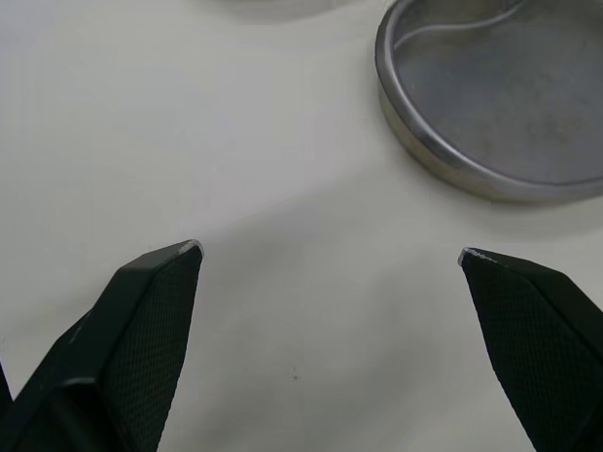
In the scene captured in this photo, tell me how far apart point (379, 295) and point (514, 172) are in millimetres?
85

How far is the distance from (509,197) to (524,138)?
0.135ft

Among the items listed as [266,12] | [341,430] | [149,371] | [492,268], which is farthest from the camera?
[266,12]

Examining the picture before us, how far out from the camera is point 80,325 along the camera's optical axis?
62 millimetres

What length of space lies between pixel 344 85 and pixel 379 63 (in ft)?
0.076

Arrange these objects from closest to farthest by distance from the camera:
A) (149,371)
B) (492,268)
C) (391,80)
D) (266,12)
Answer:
(149,371), (492,268), (391,80), (266,12)

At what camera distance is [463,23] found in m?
0.182

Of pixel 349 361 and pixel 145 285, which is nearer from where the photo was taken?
pixel 145 285

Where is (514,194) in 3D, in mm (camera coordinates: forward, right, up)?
(140, 80, 12)

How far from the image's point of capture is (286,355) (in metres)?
0.123

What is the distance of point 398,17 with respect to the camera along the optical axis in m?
0.157

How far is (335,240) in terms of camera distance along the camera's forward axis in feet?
0.474

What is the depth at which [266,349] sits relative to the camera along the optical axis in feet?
0.401

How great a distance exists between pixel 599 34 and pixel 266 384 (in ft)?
0.759

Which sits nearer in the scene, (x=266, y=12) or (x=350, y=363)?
(x=350, y=363)

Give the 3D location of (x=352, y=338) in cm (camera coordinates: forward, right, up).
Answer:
(12.7, 1.7, -3.8)

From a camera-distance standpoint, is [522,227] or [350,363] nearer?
[350,363]

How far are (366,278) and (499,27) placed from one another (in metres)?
0.147

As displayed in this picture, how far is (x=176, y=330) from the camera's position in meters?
0.081

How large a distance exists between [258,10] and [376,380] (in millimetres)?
166

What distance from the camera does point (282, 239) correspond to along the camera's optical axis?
143mm

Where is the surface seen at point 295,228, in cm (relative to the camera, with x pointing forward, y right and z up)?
(14.5, -0.2, -0.1)

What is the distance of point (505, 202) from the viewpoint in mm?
152
